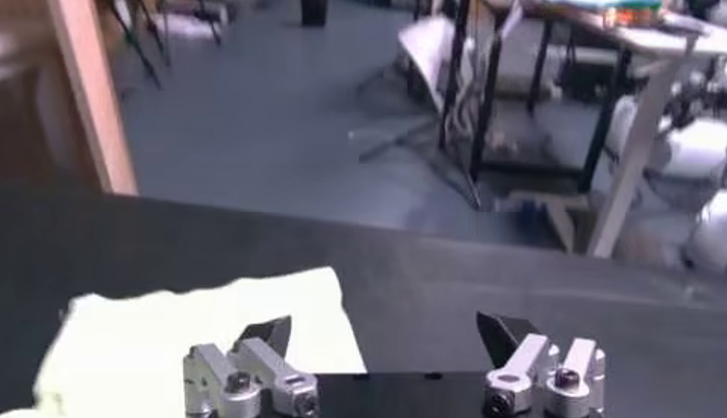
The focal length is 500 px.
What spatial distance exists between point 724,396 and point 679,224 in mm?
1973

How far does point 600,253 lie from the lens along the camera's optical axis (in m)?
1.512

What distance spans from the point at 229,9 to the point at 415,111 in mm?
3194

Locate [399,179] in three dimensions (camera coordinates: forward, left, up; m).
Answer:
(2.237, -0.159, 0.133)

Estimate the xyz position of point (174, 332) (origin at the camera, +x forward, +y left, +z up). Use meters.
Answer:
(0.296, 0.113, -0.074)

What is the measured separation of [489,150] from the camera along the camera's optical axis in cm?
241.8

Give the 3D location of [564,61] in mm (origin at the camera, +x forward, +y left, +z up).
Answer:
(3508, -1420, 1044)

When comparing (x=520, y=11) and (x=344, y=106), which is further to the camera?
(x=344, y=106)

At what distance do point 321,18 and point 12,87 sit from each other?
416.9 cm

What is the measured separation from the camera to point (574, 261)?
387mm

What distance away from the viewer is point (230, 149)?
95.83 inches

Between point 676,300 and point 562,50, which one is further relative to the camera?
point 562,50

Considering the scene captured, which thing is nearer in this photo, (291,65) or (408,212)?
(408,212)

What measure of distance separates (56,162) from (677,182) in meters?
2.417

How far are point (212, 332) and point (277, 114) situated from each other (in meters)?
2.649

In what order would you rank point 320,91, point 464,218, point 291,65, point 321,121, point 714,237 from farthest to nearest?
point 291,65
point 320,91
point 321,121
point 464,218
point 714,237

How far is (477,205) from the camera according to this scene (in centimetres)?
203.5

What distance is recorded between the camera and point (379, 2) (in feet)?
19.826

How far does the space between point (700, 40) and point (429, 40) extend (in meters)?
1.957

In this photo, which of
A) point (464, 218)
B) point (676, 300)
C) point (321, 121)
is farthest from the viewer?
point (321, 121)

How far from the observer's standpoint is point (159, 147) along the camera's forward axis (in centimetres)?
241.3

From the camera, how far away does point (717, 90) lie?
1.140m

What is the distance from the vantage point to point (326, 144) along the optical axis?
2.511m
